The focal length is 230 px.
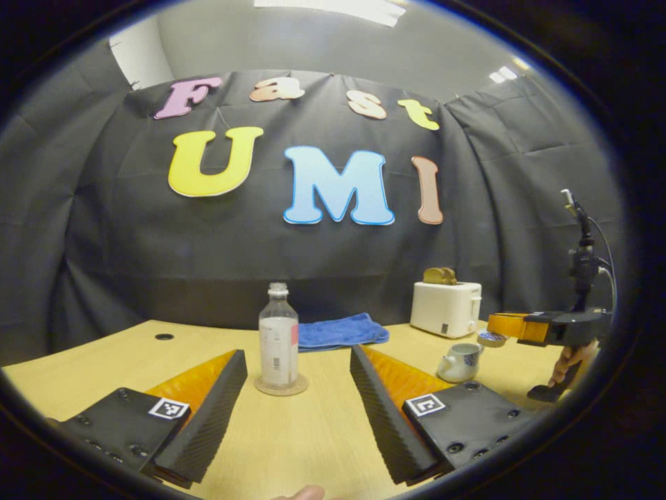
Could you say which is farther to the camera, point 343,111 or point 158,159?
point 343,111

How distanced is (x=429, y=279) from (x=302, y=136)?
710mm

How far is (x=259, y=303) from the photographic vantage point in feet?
2.012

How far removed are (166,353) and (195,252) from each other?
1.138 ft

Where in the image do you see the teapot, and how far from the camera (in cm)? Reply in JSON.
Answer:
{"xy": [459, 362], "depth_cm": 28.9}

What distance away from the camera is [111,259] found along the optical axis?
460 millimetres

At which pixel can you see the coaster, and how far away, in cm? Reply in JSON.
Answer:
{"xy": [300, 385], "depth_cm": 30.5}

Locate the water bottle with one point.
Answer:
(279, 335)

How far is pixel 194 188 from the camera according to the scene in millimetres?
581

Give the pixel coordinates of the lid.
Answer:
[492,339]

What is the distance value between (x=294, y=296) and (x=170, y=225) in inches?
18.46

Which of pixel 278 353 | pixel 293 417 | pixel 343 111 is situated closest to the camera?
pixel 293 417

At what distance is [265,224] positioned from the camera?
641mm

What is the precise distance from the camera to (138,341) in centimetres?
35.7

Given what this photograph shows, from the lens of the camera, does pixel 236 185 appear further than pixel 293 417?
Yes

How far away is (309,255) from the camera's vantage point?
66.6 cm

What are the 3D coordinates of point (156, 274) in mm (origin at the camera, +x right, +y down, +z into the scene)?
(-536, 86, 519)

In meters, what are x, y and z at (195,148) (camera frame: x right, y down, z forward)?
(-0.460, -0.415, 0.595)

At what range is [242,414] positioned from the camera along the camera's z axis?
0.206m

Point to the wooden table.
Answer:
[298,437]

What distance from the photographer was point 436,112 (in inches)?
36.58

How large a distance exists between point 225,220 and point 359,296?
0.500 m
